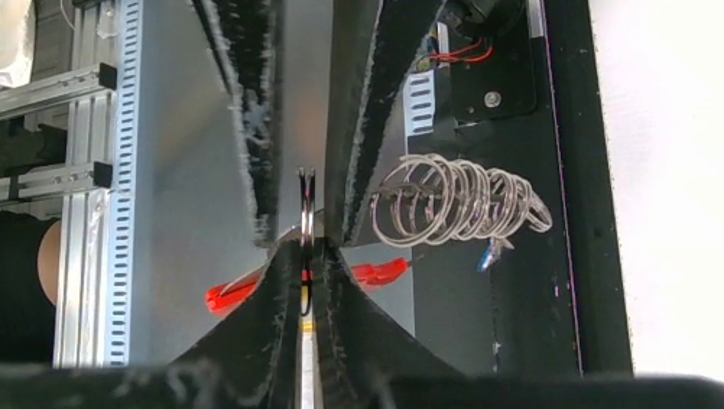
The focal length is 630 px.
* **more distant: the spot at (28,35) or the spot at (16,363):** the spot at (28,35)
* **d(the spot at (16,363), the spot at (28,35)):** 1.48 m
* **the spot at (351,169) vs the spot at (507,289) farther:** the spot at (507,289)
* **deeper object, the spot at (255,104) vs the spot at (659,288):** the spot at (659,288)
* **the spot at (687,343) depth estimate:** 0.46 m
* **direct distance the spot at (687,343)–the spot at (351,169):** 0.42 m
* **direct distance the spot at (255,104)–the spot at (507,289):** 0.43 m
